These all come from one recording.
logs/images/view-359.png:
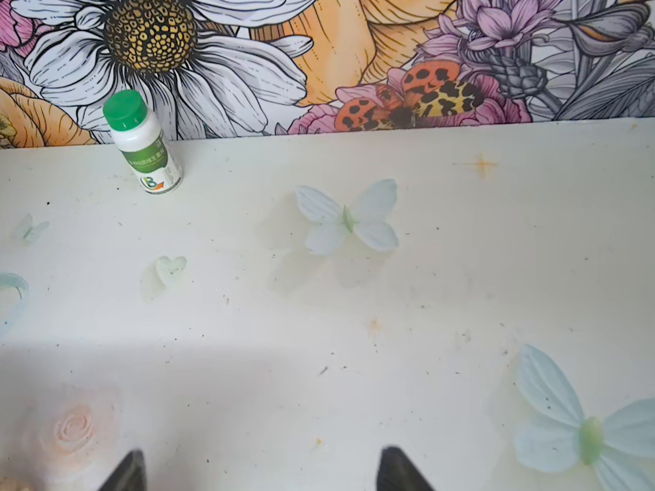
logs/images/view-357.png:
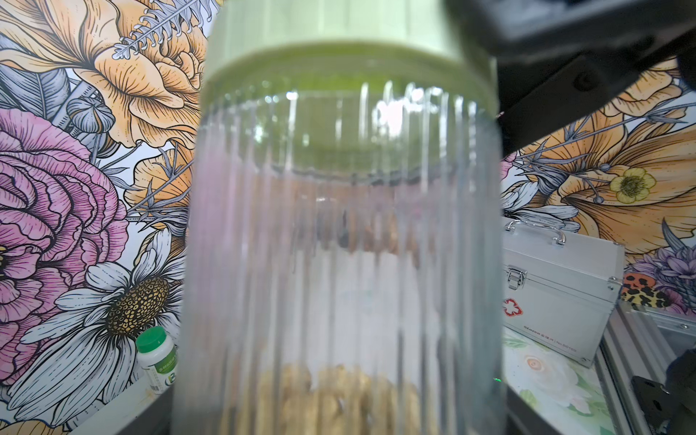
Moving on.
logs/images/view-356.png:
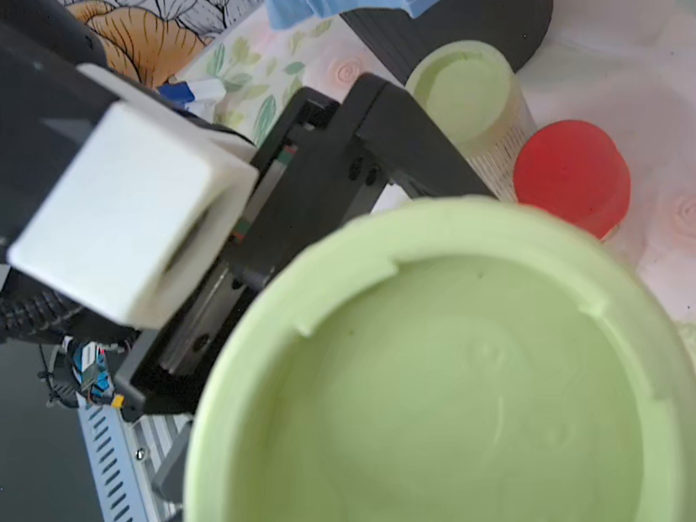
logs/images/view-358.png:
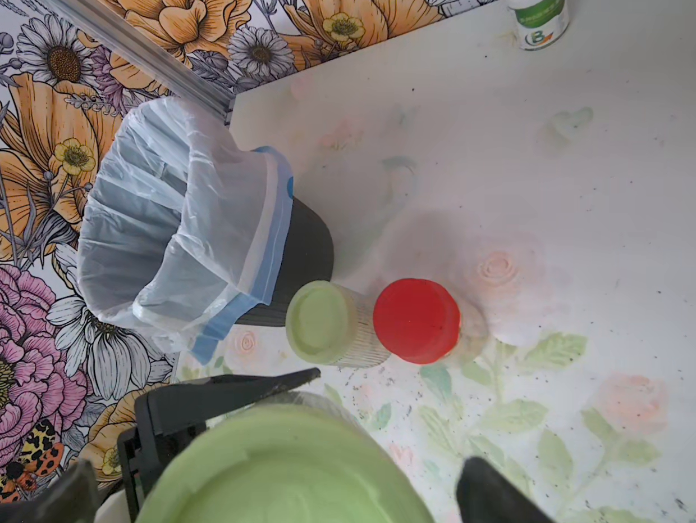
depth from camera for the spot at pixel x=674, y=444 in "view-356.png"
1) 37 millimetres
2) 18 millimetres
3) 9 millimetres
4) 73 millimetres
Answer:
4
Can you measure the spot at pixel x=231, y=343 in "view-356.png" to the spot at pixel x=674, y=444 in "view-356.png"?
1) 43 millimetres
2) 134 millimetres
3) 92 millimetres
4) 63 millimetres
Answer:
4
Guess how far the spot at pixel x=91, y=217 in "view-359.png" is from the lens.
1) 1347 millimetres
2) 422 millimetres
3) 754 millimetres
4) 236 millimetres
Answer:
2
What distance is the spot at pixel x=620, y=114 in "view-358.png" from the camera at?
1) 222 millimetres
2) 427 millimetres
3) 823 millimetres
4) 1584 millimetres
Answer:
2
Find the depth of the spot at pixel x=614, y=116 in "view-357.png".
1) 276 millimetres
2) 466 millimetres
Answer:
2
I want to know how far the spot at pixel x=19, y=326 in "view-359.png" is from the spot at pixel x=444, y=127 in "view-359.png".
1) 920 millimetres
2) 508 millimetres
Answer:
2
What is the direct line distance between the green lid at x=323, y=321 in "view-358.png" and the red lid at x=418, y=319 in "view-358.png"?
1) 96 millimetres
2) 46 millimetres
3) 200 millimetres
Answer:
1
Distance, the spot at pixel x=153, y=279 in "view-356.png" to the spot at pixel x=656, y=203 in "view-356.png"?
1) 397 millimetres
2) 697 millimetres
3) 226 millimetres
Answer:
1
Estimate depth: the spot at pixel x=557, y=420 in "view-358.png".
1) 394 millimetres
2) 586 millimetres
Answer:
1
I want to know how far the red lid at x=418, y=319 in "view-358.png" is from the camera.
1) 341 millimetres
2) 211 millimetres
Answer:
1
